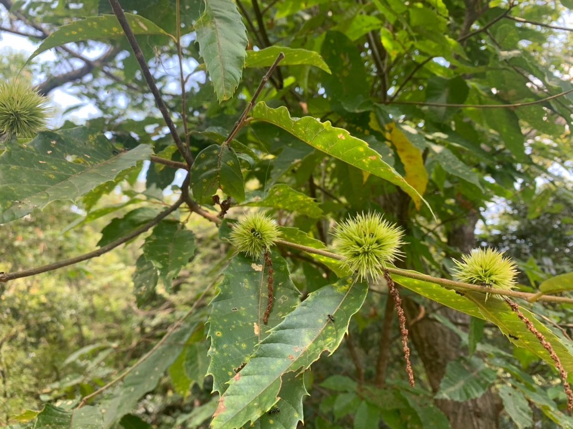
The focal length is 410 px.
From the look of it, the dark green leaf at <335, 145> is 226 mm from the camera.
The thin tree branch at <152, 351> and the surface at <504, 74> are 451 mm apart.
Relative to the camera, the thin tree branch at <152, 351> sits at a depth of 406 mm.
Of the surface at <267, 227> and the spiky green chestnut bur at <367, 243>, nearest the camera position is the spiky green chestnut bur at <367, 243>.
The vector from the dark green leaf at <335, 145> to the spiky green chestnut bur at <367, 243> has a length of 59 mm.
How much farther the surface at <504, 74> is than the surface at <281, 358> from the camera: 224 mm.
As the crow flies, the surface at <267, 227> to the surface at <5, 162> is 148 mm.
The distance between the lens and the surface at <5, 162> is 209 mm.
